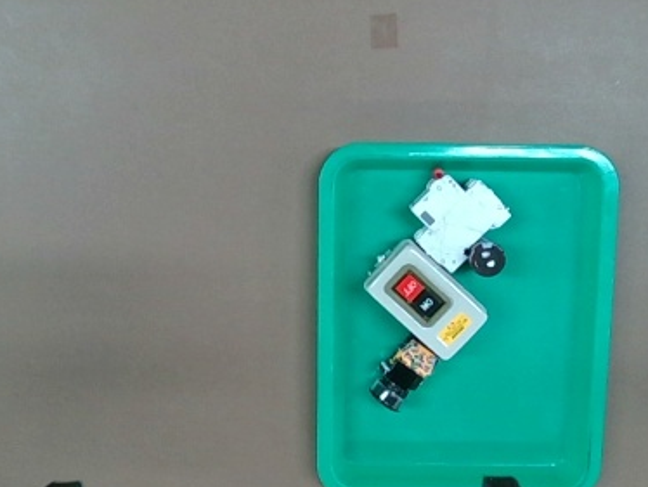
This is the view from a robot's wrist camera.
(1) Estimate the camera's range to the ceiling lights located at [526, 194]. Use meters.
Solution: Not in this picture.
(2) Say the depth of the surface at [434, 477]. Use meters.
Solution: 0.632 meters.
(3) Please report the distance between the lens and the green tray located at [350, 335]. Use meters.
Solution: 0.626 meters.
(4) quick q: the surface at [217, 453] under 1.3 meters from the cam?
Solution: Yes.
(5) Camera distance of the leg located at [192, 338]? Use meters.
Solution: Not in this picture.
